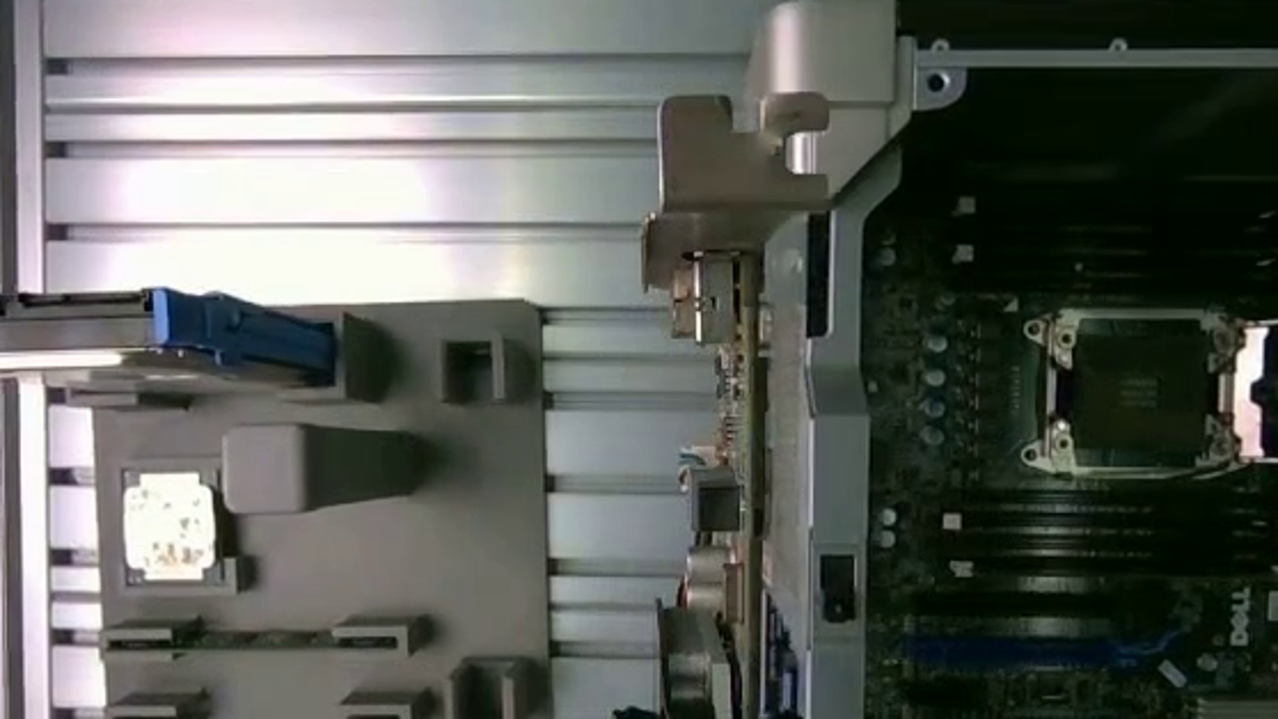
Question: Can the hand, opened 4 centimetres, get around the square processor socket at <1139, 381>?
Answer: No

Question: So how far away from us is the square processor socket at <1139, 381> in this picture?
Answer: It's 400 millimetres away.

